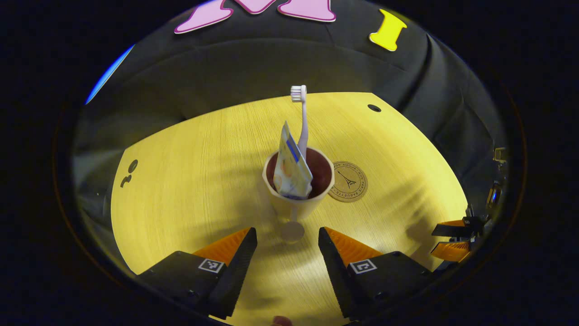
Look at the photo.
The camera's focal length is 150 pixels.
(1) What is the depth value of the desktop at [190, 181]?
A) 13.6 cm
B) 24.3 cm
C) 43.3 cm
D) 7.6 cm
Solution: B
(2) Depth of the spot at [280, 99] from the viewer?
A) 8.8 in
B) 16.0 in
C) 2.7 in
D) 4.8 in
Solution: B
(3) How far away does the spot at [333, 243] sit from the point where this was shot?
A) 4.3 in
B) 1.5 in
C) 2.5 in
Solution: A
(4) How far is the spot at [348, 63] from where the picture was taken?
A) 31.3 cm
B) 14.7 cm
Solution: A
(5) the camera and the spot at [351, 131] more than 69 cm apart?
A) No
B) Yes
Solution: A
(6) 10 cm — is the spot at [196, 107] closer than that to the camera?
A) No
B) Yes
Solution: A
